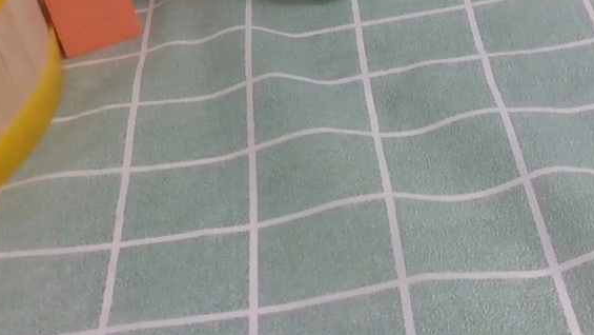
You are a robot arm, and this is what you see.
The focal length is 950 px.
The segment joining the surface at column 507, row 321 and the surface at column 564, row 310 has a length of 0.02 meters.
The segment joining the surface at column 57, row 296 and the surface at column 584, row 152 has a length of 0.19 meters.
The segment joining the surface at column 325, row 114 and the surface at column 263, row 28 has a length of 0.07 meters.
The photo places the surface at column 342, row 238 at a depth of 0.32 meters.
Of the two, the surface at column 325, row 114 and the surface at column 57, row 296, the farther is the surface at column 325, row 114.
